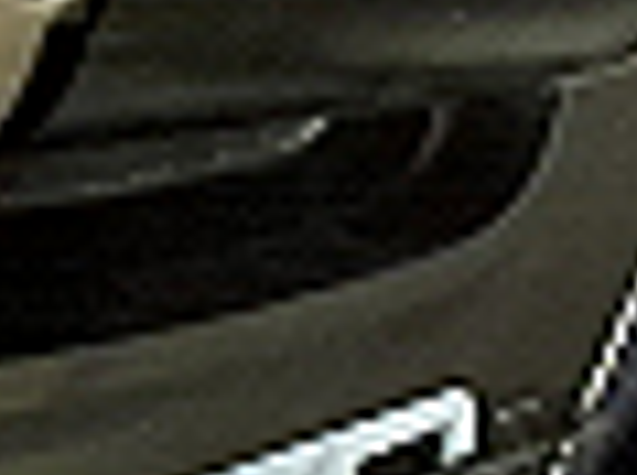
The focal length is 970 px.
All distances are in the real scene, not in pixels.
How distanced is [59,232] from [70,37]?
0.115m

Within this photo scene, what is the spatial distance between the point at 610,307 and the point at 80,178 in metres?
0.186

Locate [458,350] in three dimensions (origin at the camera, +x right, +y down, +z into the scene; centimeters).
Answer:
(3.9, 3.3, 28.2)

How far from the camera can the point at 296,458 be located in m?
0.245

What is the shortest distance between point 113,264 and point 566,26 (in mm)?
101

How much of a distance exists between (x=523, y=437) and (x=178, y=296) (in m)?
0.161

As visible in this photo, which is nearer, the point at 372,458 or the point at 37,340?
the point at 37,340

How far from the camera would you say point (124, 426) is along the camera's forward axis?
0.205m

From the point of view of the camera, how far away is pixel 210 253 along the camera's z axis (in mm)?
218

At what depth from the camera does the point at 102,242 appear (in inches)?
8.42

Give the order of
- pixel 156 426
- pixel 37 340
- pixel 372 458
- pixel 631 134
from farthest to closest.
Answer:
pixel 631 134 > pixel 372 458 > pixel 156 426 > pixel 37 340

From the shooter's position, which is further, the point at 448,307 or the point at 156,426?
the point at 448,307

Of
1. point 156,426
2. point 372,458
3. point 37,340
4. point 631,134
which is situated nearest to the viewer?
point 37,340

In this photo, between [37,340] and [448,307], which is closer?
[37,340]

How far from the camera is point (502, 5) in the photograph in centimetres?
14.7

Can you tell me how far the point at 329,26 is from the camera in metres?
0.128

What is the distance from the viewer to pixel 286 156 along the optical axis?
270 mm

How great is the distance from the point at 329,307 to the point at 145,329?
45 mm

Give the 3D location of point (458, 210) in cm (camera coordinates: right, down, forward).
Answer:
(3.4, -0.6, 24.7)

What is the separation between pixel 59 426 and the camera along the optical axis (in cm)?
19.3

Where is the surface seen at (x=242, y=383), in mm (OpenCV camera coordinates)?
(-18, 34, 226)

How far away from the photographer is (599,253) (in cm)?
31.9

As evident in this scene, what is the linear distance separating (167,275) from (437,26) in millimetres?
87
